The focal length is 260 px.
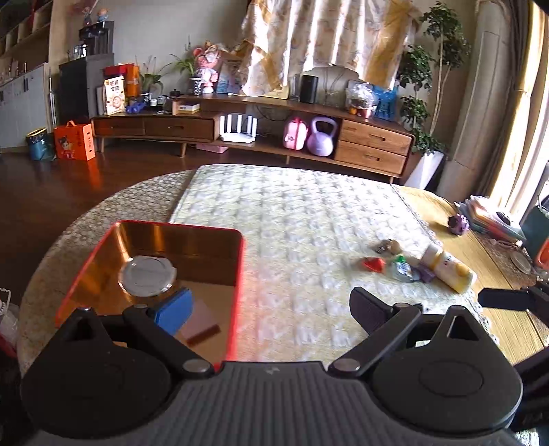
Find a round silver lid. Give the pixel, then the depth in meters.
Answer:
(146, 276), 0.282 meters

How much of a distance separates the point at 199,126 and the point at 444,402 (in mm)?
1867

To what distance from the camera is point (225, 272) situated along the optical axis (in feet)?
1.10

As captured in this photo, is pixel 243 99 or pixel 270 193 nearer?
pixel 270 193

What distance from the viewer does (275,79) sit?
1.59 m

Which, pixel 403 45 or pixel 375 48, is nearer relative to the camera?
pixel 403 45

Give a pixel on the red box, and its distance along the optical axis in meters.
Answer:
(103, 261), 0.278 meters

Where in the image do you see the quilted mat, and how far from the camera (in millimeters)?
(309, 213), 493 millimeters

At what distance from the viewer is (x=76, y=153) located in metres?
1.69

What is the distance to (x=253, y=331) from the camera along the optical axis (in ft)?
0.91

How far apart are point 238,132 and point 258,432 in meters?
1.95

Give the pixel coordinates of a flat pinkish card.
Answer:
[199,329]

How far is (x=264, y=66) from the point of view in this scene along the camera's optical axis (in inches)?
61.51

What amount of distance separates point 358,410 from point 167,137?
6.524ft

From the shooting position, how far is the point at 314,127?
5.341 ft

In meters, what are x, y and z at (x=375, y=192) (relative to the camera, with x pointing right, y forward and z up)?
(0.258, 0.604, 0.090)

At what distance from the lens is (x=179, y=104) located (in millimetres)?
1613

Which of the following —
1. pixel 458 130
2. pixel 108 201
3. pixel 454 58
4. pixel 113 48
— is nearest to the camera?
pixel 108 201

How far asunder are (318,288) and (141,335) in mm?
295

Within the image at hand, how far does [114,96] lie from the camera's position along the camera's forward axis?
163.9cm

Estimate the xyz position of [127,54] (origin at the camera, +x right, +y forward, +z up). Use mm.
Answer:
(-1285, 1624, 1555)
